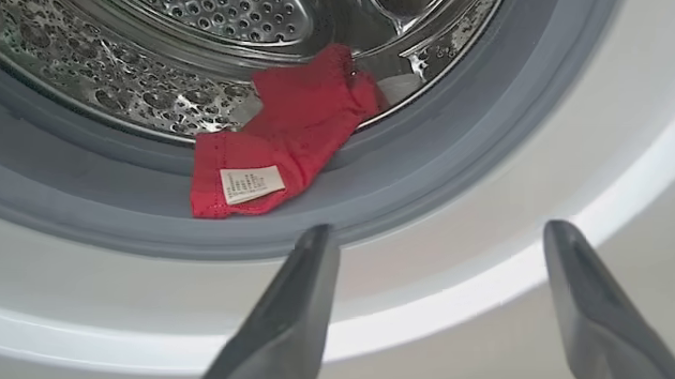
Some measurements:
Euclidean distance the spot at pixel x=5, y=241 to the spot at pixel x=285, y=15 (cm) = 37.0
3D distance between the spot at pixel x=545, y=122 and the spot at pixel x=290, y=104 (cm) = 20.8
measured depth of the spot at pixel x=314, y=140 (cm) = 32.4
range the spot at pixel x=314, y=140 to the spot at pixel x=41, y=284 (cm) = 15.6
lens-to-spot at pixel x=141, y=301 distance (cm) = 29.3
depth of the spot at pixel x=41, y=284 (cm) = 28.1
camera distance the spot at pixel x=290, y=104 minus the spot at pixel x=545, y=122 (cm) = 16.4
